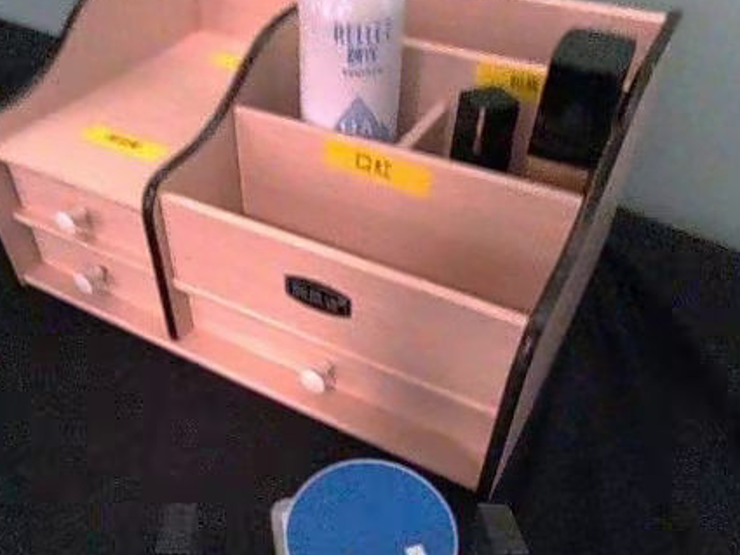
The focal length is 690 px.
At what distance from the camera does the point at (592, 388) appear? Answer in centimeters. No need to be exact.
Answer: 33 cm.
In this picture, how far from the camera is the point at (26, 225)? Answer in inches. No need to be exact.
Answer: 14 in.
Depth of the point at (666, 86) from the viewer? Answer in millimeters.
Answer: 405 mm.
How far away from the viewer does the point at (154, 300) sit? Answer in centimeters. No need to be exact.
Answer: 34 cm.
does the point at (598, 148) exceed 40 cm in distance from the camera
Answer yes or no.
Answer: No.
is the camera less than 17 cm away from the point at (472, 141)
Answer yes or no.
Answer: No.
